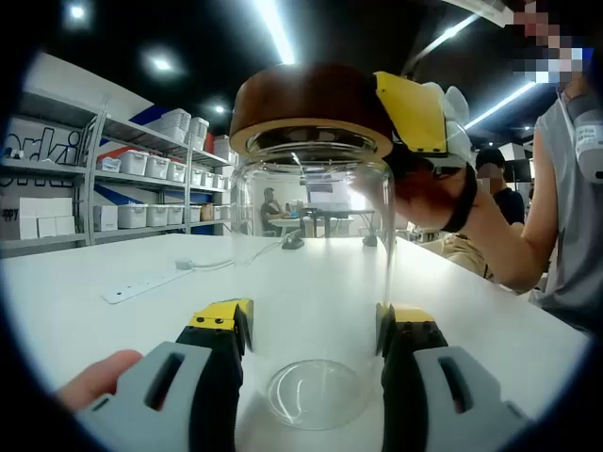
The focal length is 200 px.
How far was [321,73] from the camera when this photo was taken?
6.9 cm

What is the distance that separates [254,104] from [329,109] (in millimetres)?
32

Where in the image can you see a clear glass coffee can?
(315, 274)

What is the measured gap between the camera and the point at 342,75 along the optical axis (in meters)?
0.071

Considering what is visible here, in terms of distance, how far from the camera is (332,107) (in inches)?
2.64

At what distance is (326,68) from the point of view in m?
0.070

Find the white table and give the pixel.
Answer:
(113,319)

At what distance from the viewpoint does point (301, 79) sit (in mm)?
67

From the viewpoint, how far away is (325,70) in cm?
6.9

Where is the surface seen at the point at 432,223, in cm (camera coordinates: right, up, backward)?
(13.2, -0.2, -18.1)

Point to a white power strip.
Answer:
(141,287)

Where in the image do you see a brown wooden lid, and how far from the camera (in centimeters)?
(307, 104), 6.6 centimeters

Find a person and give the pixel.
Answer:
(565, 217)

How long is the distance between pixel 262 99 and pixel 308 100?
20mm

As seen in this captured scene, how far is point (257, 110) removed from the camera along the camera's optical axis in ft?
0.232

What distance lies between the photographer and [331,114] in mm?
67

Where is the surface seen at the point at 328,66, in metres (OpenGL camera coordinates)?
(0.009, 0.071, -0.070)
